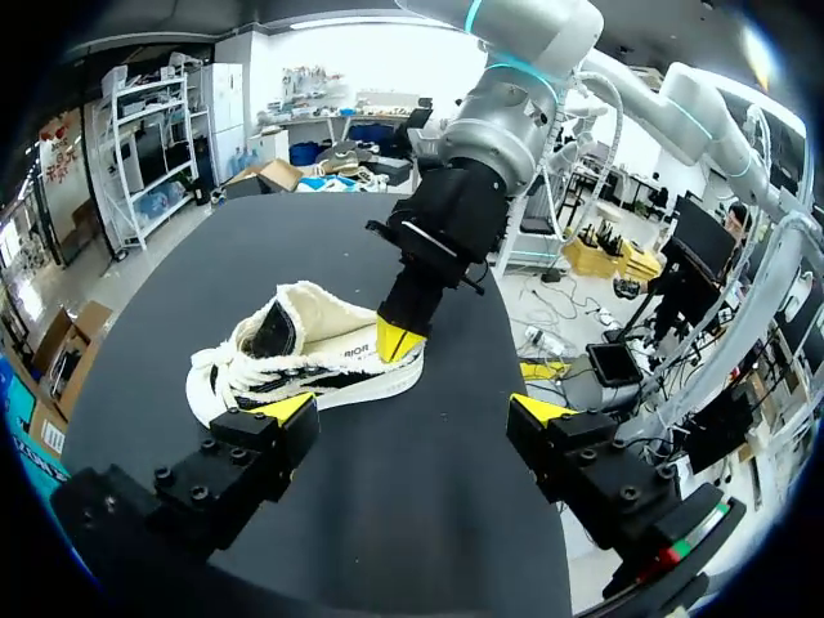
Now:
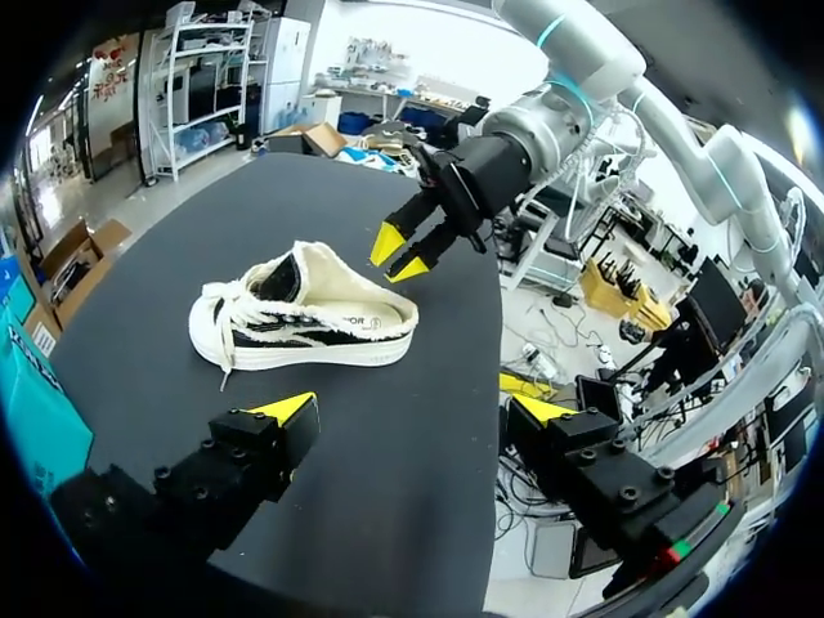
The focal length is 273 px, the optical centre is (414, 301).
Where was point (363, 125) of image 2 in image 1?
[315, 153]
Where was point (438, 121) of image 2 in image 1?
[386, 132]
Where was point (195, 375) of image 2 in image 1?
hidden
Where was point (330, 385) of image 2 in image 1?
[348, 425]
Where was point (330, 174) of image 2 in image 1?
[292, 208]
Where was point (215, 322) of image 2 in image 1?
[215, 392]
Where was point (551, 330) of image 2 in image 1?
[548, 307]
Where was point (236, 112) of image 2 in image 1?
[188, 168]
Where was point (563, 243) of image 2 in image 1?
[537, 221]
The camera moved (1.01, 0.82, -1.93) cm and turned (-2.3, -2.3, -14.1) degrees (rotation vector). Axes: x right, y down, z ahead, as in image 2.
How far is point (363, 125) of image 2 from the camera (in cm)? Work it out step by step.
Match in image 1: (315, 153)
Lens distortion: too large to triangulate
Depth ≈ 362.7 cm
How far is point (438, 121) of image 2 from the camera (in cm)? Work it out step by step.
Match in image 1: (386, 132)
Lens distortion: too large to triangulate
Depth ≈ 345.4 cm
